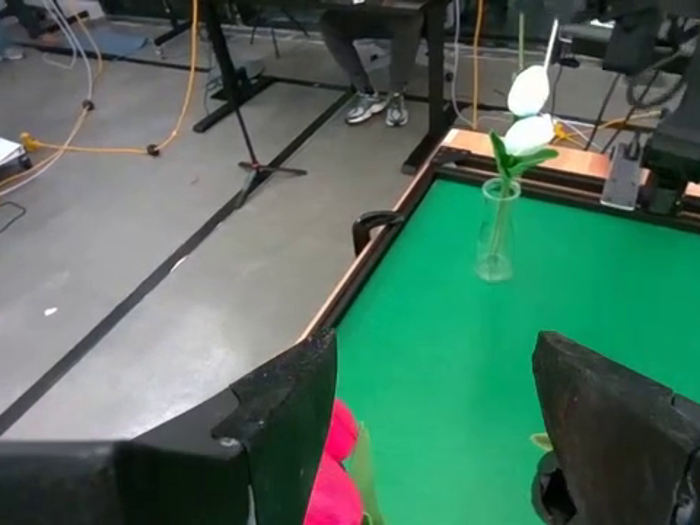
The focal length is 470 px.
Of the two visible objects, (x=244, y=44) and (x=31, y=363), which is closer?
(x=31, y=363)

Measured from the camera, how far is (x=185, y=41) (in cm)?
374.6

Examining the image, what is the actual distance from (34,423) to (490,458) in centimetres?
161.7

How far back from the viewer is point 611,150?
804mm

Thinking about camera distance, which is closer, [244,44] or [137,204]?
[137,204]

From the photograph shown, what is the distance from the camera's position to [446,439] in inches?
19.78

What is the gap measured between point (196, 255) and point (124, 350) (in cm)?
48.1

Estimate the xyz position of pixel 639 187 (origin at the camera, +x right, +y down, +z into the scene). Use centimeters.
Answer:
(46.4, -12.1, 71.2)

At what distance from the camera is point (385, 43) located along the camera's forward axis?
2.804 metres

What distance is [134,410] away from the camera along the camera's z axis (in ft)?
5.108

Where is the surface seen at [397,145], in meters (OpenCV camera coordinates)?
(0.252, -0.612, 2.459)

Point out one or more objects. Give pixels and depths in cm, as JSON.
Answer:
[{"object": "stand", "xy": [253, 161], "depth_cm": 239.5}]

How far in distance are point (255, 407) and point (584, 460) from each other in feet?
0.194

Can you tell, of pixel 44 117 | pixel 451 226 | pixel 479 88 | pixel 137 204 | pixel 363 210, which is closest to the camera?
pixel 451 226

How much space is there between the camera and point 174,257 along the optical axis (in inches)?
81.13

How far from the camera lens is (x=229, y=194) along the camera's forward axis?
2328mm

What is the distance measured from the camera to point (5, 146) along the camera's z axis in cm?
265.6

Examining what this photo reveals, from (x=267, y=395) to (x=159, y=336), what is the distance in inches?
72.39
